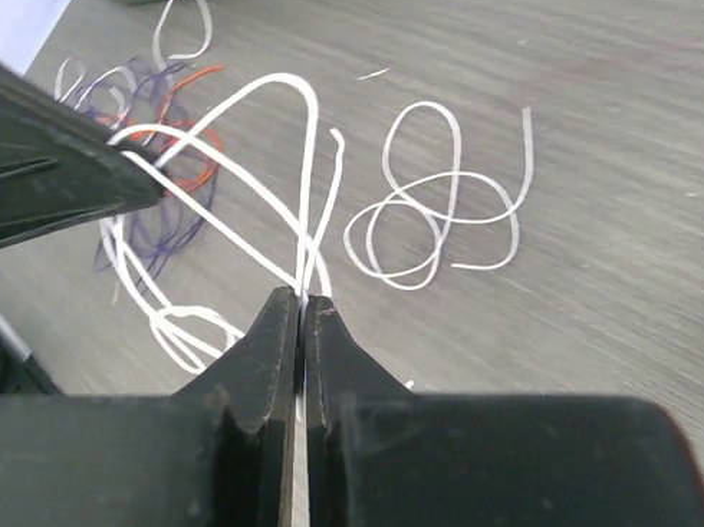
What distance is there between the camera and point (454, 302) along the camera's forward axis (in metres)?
0.376

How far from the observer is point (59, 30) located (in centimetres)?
62.2

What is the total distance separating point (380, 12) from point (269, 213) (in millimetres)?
188

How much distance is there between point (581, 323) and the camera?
345 millimetres

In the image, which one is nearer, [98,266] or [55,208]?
[55,208]

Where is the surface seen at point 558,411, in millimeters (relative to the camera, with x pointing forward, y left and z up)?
(36, -13, -9)

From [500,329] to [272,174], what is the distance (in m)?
0.218

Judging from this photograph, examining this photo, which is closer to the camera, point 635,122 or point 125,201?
point 125,201

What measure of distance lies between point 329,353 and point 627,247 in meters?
0.298

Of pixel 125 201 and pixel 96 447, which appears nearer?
pixel 96 447

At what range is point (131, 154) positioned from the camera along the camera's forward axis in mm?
196

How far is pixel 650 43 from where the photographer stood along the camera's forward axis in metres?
0.367

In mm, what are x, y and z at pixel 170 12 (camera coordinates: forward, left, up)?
(553, 186, 257)

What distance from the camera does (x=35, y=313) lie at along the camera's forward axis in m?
0.525

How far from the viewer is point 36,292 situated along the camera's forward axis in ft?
1.743

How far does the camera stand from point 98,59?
580mm

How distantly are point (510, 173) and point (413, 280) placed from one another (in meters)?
0.097

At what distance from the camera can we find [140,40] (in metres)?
0.562

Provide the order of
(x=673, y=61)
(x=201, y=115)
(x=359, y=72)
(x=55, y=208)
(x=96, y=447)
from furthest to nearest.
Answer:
1. (x=201, y=115)
2. (x=359, y=72)
3. (x=673, y=61)
4. (x=55, y=208)
5. (x=96, y=447)

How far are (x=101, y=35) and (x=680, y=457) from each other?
0.679 metres

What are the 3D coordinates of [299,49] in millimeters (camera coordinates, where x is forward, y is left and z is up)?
(477, 45, 185)

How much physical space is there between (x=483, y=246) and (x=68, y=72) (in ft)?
1.639

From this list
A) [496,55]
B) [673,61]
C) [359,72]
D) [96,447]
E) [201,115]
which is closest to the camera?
[96,447]
